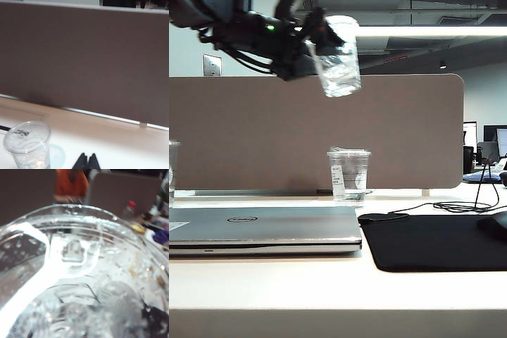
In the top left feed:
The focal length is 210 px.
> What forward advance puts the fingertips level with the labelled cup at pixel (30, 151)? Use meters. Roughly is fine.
About 0.22 m.
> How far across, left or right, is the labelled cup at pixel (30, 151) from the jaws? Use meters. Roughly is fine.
Left 0.15 m.
